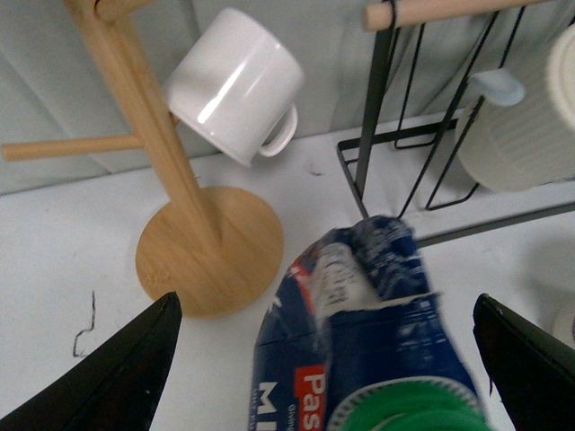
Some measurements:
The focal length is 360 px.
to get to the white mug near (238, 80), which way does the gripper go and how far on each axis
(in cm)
Approximately 3.5 cm to the left, 3.8 cm up and 13.1 cm forward.
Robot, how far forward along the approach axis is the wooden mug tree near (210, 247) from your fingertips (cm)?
Approximately 16.6 cm.
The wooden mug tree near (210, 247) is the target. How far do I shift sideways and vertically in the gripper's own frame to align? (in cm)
The in-plane displacement from the gripper axis to the wooden mug tree near (210, 247) amounts to 7.1 cm to the left and 9.6 cm down.
